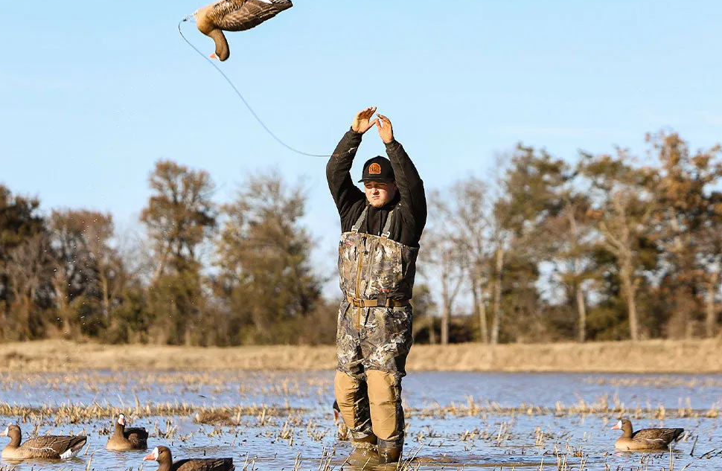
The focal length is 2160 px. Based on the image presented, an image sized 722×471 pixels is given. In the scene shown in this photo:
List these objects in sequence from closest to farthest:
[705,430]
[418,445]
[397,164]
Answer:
[397,164], [418,445], [705,430]

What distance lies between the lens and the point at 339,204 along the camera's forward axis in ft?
62.3

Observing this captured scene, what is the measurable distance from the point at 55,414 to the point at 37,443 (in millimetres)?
8719

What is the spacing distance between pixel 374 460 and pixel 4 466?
10.1 feet

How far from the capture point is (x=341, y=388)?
1886 centimetres

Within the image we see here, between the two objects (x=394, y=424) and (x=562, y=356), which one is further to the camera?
(x=562, y=356)

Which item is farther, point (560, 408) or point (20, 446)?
point (560, 408)

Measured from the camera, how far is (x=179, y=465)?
16028mm

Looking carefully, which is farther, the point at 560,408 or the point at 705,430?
the point at 560,408

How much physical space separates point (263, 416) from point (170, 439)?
4.31 m

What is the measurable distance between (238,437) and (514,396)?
71.9 ft

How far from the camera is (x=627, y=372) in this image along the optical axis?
2827 inches

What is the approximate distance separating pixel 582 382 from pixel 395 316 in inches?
1565

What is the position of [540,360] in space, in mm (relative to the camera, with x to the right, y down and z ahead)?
(6463, 4515, 77957)

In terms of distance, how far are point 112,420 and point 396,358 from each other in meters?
9.18

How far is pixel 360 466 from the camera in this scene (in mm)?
17701

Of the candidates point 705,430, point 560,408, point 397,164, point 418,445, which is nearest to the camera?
point 397,164

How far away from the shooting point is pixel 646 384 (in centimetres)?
5269

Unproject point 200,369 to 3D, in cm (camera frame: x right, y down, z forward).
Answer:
(-514, 429, 6934)

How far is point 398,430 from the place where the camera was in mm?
18571

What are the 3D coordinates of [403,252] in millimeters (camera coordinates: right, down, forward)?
(352, 143, 18092)

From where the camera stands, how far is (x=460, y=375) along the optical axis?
220 feet

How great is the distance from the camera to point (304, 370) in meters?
69.6
